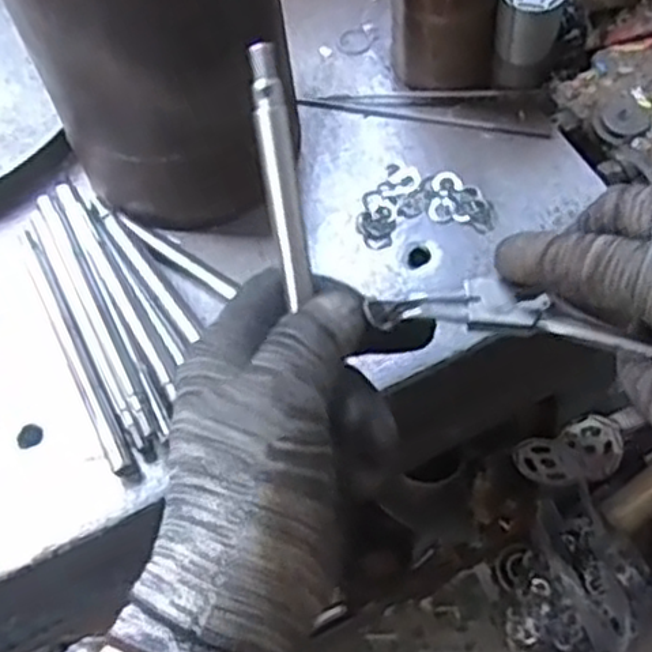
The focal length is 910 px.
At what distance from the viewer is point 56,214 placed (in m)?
0.516

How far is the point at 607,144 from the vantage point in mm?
645

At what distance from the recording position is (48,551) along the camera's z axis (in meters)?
0.437

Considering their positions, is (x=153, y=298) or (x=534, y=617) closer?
(x=153, y=298)

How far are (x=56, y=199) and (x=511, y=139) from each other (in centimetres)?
26.8

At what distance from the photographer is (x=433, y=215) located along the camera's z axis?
0.516 metres

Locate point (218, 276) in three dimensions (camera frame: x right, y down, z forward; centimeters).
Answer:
(-5.8, -2.7, 49.8)

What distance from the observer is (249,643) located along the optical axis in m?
0.302

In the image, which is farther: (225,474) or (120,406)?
(120,406)

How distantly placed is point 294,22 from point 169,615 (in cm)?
42.6

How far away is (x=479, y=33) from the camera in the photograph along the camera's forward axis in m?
0.531

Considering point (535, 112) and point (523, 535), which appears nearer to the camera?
point (535, 112)

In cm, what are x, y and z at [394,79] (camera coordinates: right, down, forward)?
(4.3, -15.6, 57.2)

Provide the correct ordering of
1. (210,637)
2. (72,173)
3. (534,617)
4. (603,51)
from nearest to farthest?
(210,637) < (72,173) < (603,51) < (534,617)

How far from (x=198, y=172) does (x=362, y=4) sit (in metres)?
0.211

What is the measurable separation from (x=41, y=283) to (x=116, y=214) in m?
0.056

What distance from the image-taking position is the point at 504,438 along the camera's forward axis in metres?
0.745

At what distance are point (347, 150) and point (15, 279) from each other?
205 mm

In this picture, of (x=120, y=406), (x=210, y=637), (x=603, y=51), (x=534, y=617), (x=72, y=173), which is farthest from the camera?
(x=534, y=617)

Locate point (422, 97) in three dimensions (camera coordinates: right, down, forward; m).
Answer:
(0.060, -0.143, 0.561)

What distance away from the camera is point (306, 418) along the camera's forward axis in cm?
30.7

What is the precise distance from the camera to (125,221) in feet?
1.688

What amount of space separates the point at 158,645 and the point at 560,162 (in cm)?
36.4
